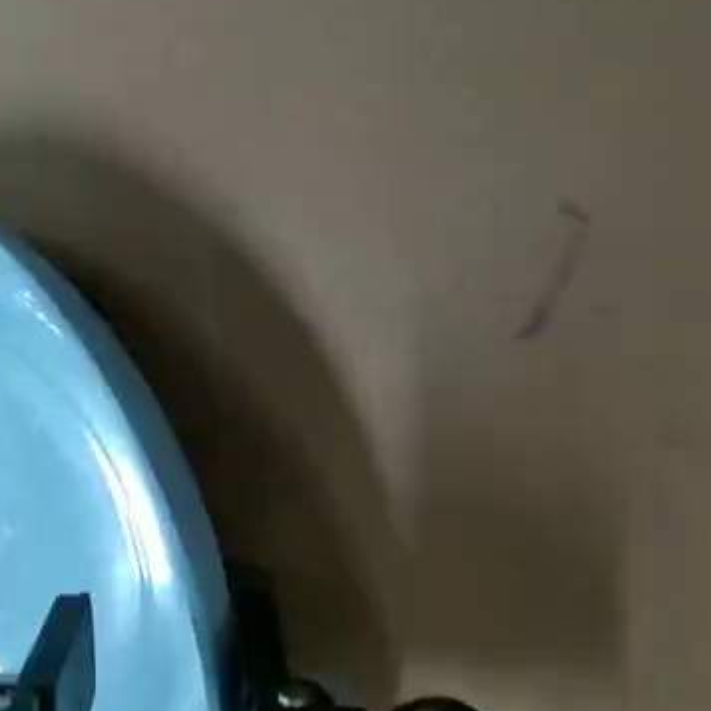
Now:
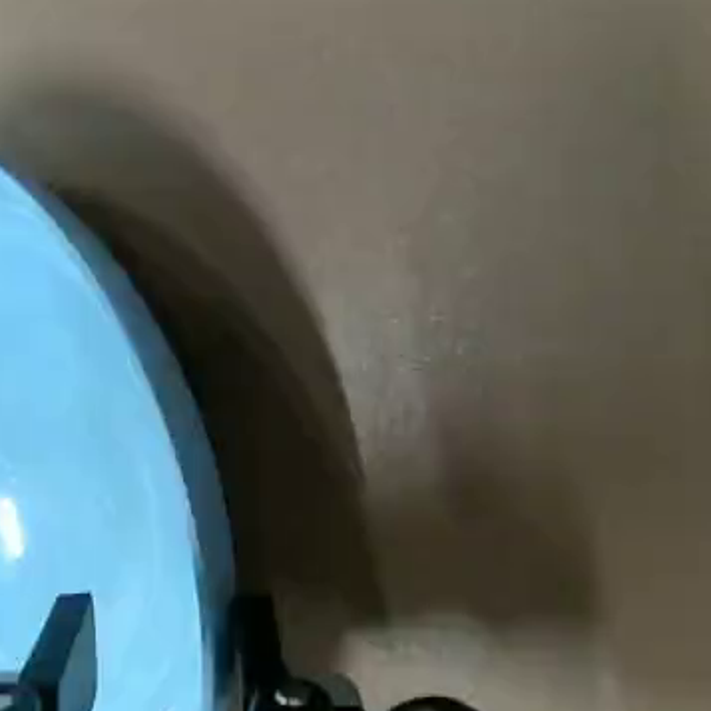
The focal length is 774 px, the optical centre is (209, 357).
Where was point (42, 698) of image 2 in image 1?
on the gripper
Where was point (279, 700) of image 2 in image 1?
on the gripper
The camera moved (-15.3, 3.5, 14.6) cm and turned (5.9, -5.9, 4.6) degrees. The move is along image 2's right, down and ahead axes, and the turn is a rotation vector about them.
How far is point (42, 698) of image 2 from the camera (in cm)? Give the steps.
Same point in image 1: it moves with the camera, so can't triangulate
Estimated depth ≈ 11.4 cm
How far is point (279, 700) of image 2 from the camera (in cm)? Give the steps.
Same point in image 1: it moves with the camera, so can't triangulate
Estimated depth ≈ 10.7 cm
